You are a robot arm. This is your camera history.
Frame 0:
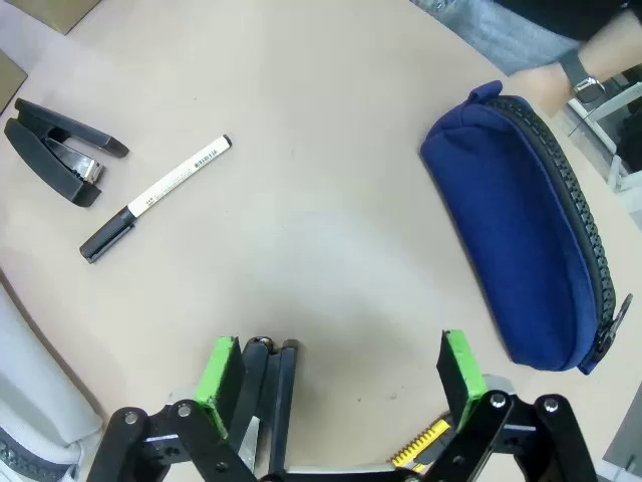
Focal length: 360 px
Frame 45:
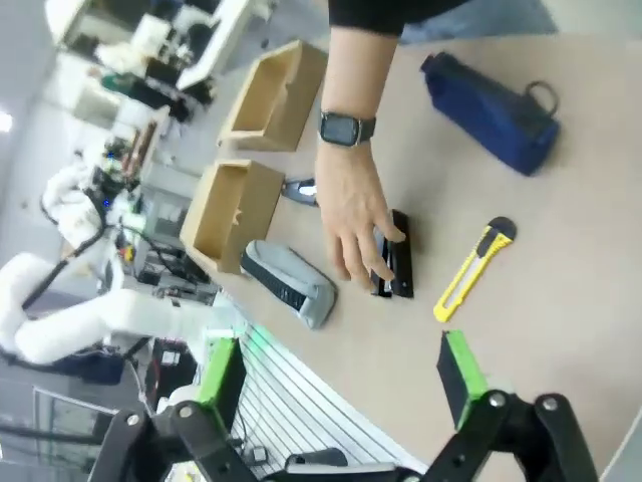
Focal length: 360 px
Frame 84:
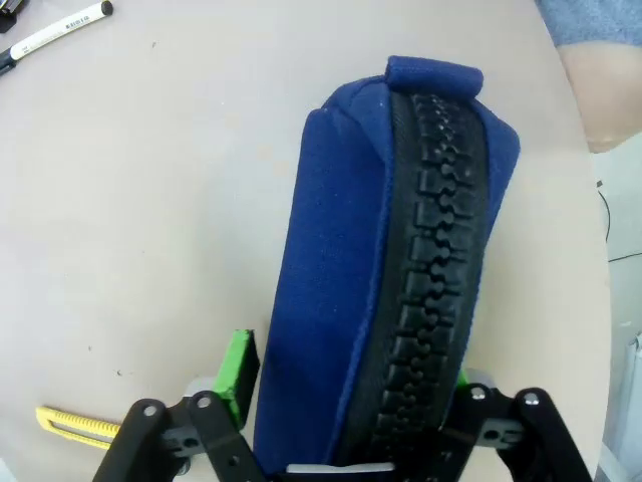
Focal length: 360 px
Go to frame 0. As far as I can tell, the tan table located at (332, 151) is 269 mm from the camera.
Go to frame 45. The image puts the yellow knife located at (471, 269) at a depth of 413 mm.
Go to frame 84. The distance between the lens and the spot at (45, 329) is 199 mm.
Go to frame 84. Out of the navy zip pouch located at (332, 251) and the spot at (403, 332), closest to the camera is the spot at (403, 332).
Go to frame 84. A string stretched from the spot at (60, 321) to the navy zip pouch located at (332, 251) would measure 207 mm.
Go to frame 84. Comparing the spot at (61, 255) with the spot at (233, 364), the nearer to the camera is the spot at (233, 364).
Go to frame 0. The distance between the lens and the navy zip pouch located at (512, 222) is 228 mm.
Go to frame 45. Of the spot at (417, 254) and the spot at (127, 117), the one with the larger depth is the spot at (127, 117).
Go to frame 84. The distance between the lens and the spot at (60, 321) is 197 mm.
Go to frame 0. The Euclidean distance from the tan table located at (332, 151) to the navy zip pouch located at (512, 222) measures 142 mm.
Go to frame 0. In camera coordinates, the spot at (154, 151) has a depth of 251 mm.
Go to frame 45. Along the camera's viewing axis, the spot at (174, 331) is 933 mm out.
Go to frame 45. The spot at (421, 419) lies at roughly 410 mm from the camera.
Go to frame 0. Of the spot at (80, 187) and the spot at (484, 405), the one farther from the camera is the spot at (80, 187).
